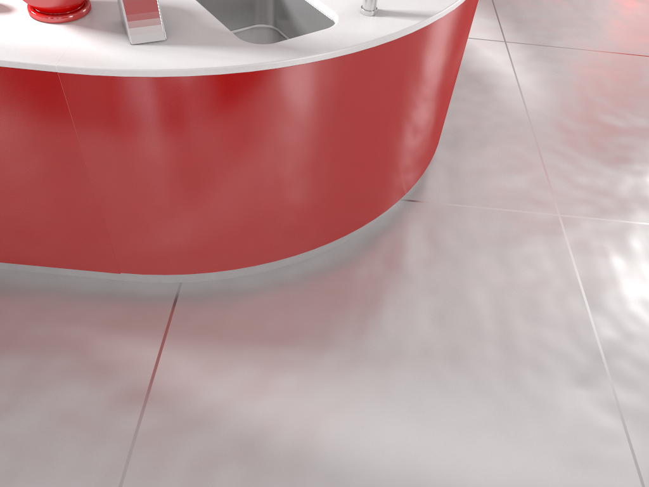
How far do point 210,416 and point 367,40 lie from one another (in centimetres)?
118

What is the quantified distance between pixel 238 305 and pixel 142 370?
0.38 meters

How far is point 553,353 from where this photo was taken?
1.94 m

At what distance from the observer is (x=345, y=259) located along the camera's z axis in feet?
7.09

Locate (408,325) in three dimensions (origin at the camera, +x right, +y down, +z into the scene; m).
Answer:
(0.30, 0.29, 1.98)

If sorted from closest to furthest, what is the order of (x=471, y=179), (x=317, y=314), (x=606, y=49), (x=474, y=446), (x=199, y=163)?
(x=199, y=163) → (x=474, y=446) → (x=317, y=314) → (x=471, y=179) → (x=606, y=49)

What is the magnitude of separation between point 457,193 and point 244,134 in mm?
1216

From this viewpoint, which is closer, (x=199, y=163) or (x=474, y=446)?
(x=199, y=163)

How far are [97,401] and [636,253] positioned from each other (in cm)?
210

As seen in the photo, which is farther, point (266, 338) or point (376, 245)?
point (376, 245)

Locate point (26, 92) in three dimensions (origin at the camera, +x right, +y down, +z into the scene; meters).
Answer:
(-0.74, -0.38, 1.40)

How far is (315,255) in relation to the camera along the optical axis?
216 centimetres

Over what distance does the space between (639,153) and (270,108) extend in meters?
2.10

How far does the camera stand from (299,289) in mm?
2046

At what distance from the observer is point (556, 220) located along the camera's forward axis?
239cm

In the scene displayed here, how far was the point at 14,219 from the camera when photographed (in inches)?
68.8

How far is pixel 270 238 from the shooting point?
75.1 inches

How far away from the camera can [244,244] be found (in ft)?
6.18

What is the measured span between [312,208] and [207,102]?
568 millimetres

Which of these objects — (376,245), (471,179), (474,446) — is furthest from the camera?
(471,179)

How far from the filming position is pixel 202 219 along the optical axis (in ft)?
5.74

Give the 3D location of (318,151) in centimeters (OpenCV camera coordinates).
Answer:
(-2, -28, 171)

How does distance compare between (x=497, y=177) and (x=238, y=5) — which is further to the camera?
(x=497, y=177)
